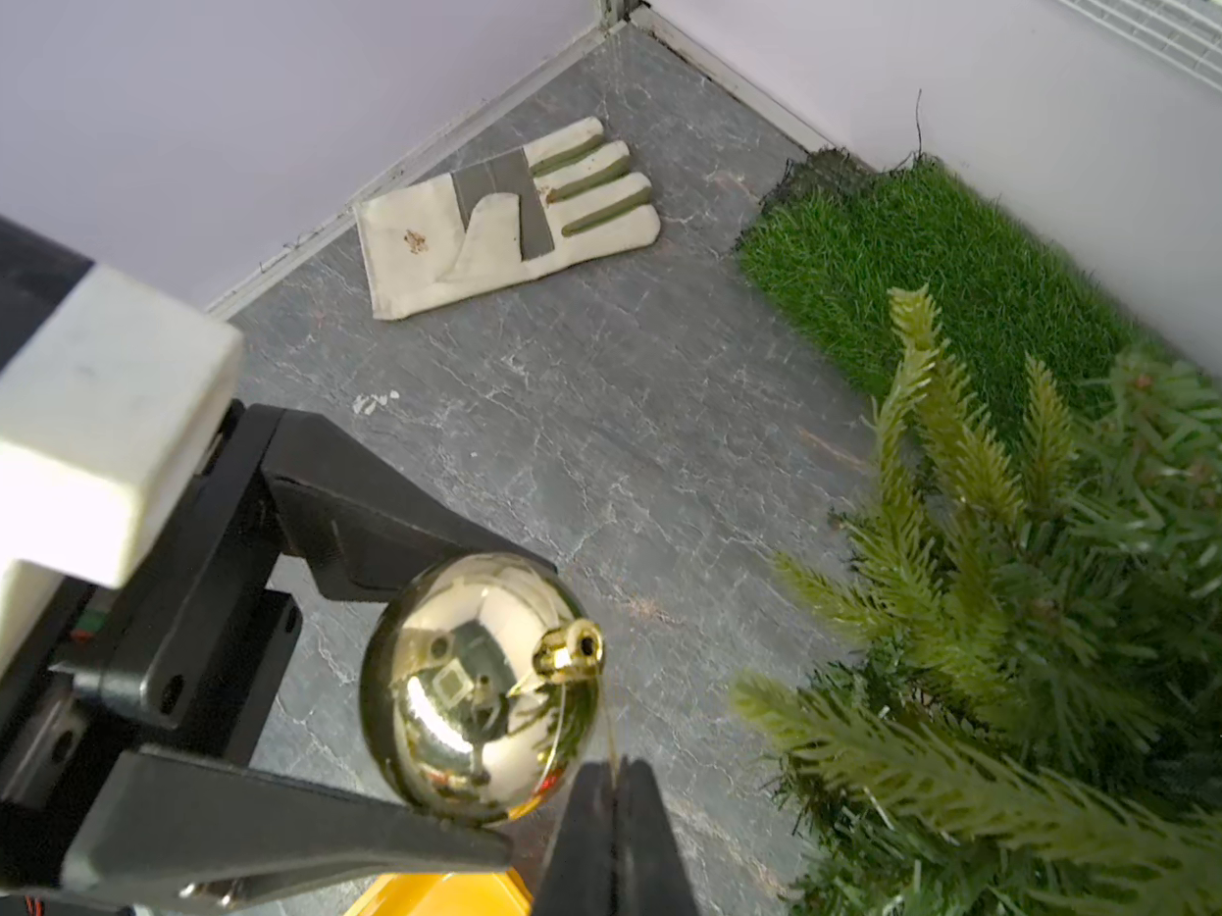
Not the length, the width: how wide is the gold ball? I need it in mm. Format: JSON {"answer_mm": 55}
